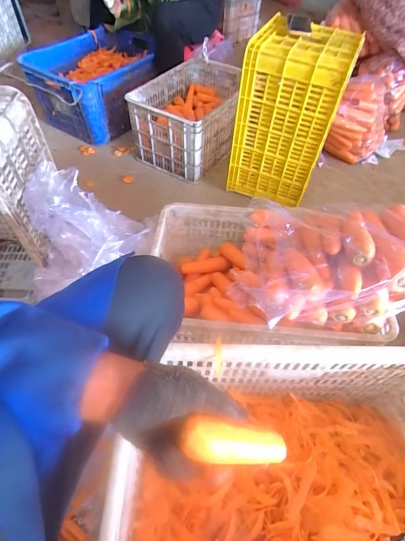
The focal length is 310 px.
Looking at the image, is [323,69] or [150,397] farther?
[323,69]

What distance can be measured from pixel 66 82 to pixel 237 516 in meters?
1.433

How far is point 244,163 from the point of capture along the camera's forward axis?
1171 millimetres

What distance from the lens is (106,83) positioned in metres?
1.300

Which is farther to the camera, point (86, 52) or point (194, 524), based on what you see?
point (86, 52)

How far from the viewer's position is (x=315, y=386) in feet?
2.202

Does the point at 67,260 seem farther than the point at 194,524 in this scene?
Yes

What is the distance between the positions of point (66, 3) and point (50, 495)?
253.9cm

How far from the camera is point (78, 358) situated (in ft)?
0.988

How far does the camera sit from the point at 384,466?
65.1cm

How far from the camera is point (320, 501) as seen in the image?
0.553m

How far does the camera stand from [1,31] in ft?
5.407

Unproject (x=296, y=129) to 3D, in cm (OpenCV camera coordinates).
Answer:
(30.4, -45.5, 100.2)

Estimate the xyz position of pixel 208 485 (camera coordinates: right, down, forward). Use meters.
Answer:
(0.012, 0.387, 0.560)

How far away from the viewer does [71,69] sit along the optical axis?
1475mm

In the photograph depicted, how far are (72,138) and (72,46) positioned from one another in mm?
395

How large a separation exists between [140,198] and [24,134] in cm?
65.6

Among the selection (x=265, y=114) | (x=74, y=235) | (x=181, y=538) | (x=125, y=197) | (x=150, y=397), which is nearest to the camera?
(x=150, y=397)

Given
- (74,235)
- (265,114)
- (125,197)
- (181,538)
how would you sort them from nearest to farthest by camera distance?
(181,538)
(74,235)
(265,114)
(125,197)

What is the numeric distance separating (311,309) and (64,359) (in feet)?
1.439

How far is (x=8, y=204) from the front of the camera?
0.634 m

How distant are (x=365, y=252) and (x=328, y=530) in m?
0.474

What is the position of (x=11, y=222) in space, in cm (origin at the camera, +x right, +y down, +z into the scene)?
(-39.4, -9.9, 64.2)
